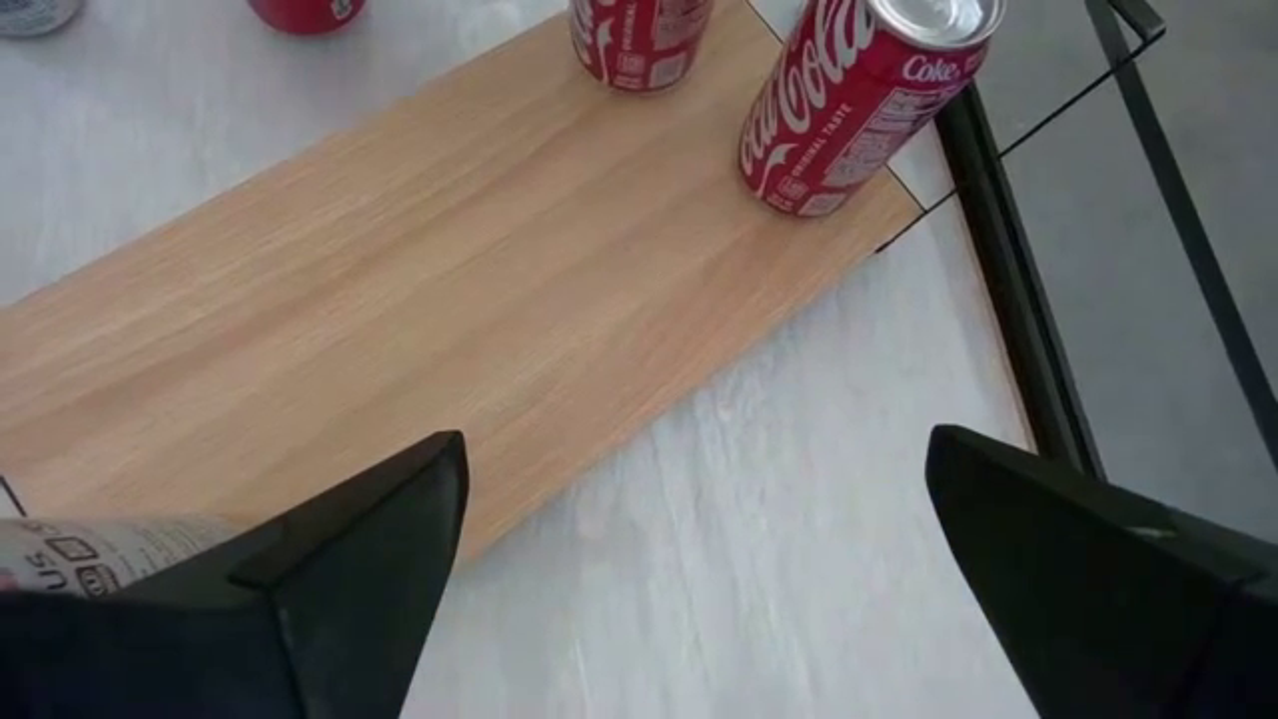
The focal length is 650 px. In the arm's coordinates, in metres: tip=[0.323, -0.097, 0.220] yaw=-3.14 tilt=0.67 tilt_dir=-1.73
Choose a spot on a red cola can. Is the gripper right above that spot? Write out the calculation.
Red cola can: pixel (881, 56)
Spot straight below the gripper: (594, 530)
Offset right in the picture: about 0.084 m
Offset up in the picture: about 0.152 m
Picture right, in the arm's axes = (cos(yaw), sin(yaw)) = (cos(-3.14), sin(-3.14)) = (-1.000, -0.002)
Picture up, in the arm's axes = (-sin(yaw), cos(yaw)) = (0.002, -1.000)
Move = offset right * picture right + offset up * picture up = 0.084 * (-1.000, -0.002) + 0.152 * (0.002, -1.000) = (-0.084, -0.152) m
Target = tip + move = (0.323, -0.097) + (-0.084, -0.152) = (0.239, -0.249) m
Distance to move = sqrt((-0.084)^2 + (-0.152)^2) = 0.174 m
Lined up (within 0.02 m)? 0.174 >= 0.02, so no
